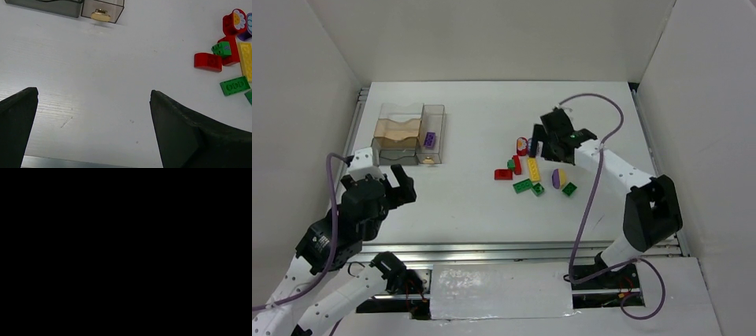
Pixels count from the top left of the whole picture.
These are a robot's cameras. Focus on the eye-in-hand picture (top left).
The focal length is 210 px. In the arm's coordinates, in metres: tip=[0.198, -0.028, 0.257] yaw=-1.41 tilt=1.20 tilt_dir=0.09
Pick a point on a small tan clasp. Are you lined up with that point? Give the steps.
Small tan clasp: at (101, 14)
Spot straight below the gripper: (71, 119)
Error right in the picture ≈ 0.045 m
Error up in the picture ≈ 0.199 m
Picture right, in the arm's axes = (cos(yaw), sin(yaw)) = (cos(-1.41), sin(-1.41)) = (0.160, -0.987)
Picture up, in the arm's axes = (-sin(yaw), cos(yaw)) = (0.987, 0.160)
Move = error right · picture right + error up · picture up = 0.045 · (0.160, -0.987) + 0.199 · (0.987, 0.160) = (0.204, -0.013) m
New position = tip + move = (0.198, -0.028) + (0.204, -0.013) = (0.402, -0.041) m
Distance to move = √(0.204² + (-0.013)²) = 0.204 m
Lined up (within 0.02 m)? 0.204 ≥ 0.02, so no
